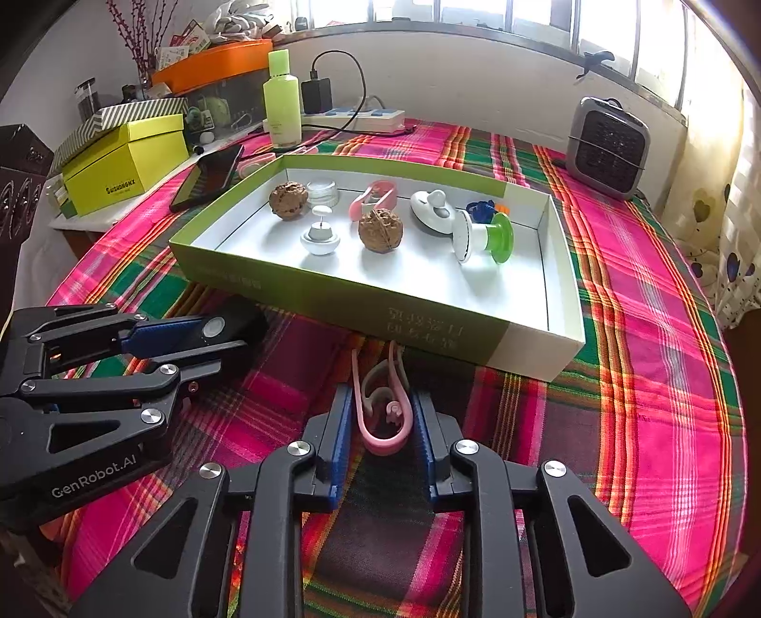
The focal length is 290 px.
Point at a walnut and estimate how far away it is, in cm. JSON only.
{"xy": [381, 228], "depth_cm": 17.4}
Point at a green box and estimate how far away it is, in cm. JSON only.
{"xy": [537, 329], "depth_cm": 10.6}
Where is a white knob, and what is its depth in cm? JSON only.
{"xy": [437, 198], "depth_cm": 18.9}
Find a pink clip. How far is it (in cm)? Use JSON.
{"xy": [397, 410], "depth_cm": 11.0}
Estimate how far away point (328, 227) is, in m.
0.18
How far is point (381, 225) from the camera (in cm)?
17.3
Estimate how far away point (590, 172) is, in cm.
28.3
